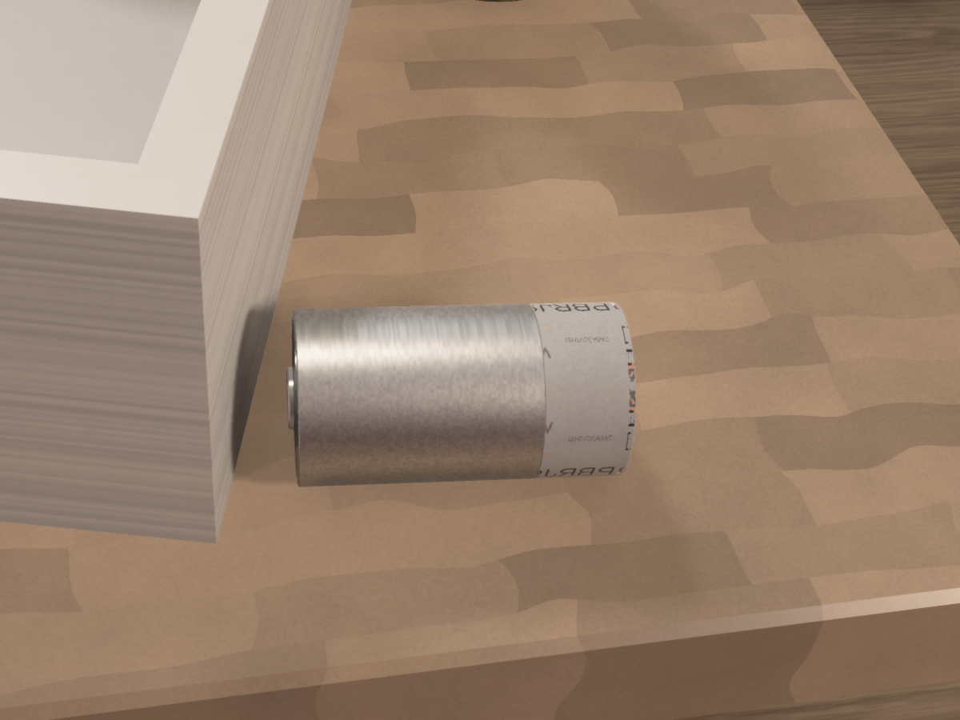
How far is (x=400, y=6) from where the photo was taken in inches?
16.80

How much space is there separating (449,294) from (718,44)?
13.1 cm

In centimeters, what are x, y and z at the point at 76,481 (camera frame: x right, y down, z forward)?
(-7.1, 2.1, 27.7)

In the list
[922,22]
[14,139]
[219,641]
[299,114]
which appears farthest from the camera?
[922,22]

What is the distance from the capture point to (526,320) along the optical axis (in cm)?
28.8

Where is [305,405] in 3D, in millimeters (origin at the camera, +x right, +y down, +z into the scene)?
(-31, 8, 275)

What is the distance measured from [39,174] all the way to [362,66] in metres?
0.17

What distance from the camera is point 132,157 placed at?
363 mm

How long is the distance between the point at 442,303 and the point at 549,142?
0.07m

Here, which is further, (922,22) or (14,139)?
(922,22)

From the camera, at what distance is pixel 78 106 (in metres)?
0.38

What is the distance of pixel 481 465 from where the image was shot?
0.29 metres

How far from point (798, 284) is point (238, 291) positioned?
136mm

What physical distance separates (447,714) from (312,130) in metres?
0.15

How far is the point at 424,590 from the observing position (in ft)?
0.93

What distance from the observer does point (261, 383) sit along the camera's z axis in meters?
0.32

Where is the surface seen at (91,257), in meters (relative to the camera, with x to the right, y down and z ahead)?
(-0.060, -0.016, 0.241)

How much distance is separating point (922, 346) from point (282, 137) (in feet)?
0.47

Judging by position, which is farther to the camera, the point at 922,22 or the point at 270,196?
the point at 922,22

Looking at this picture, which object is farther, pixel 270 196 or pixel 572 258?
pixel 572 258

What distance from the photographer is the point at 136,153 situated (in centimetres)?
36.5

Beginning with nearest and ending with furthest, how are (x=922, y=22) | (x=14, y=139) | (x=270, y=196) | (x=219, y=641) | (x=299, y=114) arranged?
(x=219, y=641), (x=270, y=196), (x=299, y=114), (x=14, y=139), (x=922, y=22)

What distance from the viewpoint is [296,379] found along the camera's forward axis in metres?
0.28
